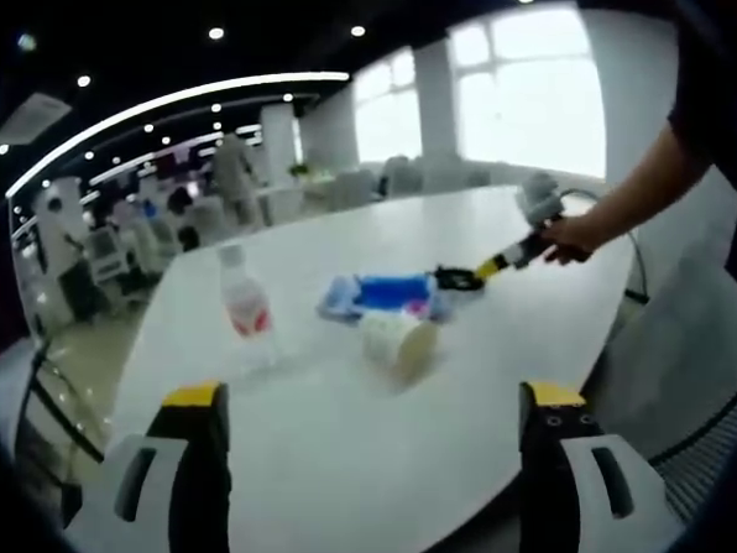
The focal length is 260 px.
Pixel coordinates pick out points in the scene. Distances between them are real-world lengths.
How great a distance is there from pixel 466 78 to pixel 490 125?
678 mm

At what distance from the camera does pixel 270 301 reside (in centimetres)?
50.7

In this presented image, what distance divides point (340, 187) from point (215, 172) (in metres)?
1.55

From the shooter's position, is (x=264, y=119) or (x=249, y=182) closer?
(x=249, y=182)

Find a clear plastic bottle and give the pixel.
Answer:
(246, 306)

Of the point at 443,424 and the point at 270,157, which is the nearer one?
the point at 443,424

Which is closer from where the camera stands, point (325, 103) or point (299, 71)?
point (299, 71)

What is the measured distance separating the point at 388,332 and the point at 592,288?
0.47 m

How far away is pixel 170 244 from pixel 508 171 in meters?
3.50

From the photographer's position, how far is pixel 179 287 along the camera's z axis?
24.00 inches

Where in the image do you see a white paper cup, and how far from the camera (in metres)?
(400, 339), 0.285 metres

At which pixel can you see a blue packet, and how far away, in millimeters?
(375, 293), 436 millimeters

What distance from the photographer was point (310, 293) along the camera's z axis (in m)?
0.52

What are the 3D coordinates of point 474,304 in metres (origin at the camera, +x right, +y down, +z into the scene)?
(0.183, 0.049, 0.428)

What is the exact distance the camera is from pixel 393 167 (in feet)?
8.87

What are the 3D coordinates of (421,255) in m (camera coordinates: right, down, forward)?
(0.132, -0.053, 0.652)

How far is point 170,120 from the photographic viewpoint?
3278 mm

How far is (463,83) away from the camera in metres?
2.33

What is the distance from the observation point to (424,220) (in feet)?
3.12

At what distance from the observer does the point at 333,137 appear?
5.13 meters
